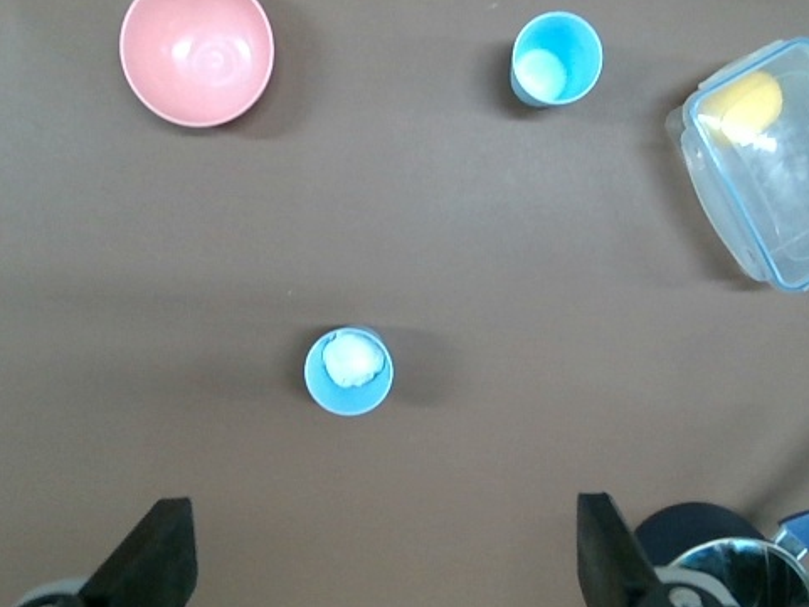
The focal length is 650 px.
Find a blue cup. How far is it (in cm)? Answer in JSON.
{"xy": [555, 66], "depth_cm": 62.5}
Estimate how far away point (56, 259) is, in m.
0.634
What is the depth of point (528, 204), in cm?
64.1
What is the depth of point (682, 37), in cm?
62.9
